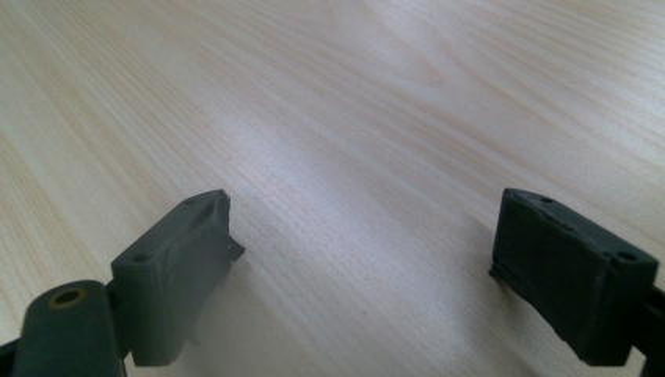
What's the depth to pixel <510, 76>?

0.139 m

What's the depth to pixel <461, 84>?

0.137 m

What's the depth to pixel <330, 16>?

0.158 m

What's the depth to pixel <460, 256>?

0.103 m

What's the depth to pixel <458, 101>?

0.132 m

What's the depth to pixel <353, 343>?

0.092 m

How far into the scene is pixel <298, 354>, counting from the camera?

0.090 m

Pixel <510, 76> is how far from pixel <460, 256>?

0.083 m

